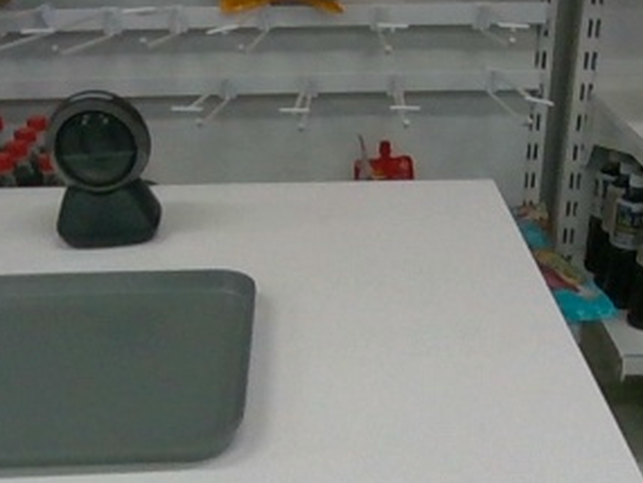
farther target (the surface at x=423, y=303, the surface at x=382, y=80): the surface at x=382, y=80
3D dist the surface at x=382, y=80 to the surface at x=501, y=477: 1.0m
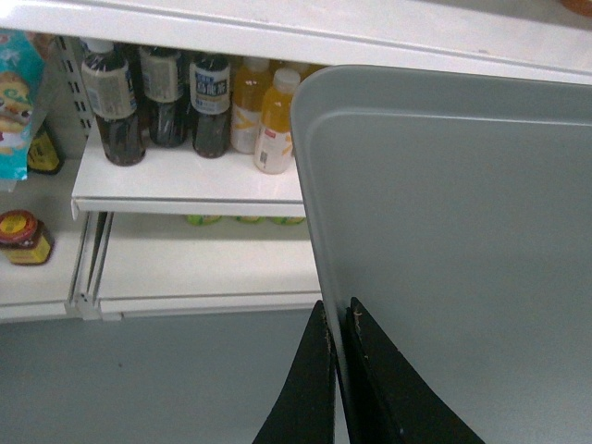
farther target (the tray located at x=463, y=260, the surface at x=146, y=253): the surface at x=146, y=253
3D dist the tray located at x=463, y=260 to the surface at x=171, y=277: 0.8m
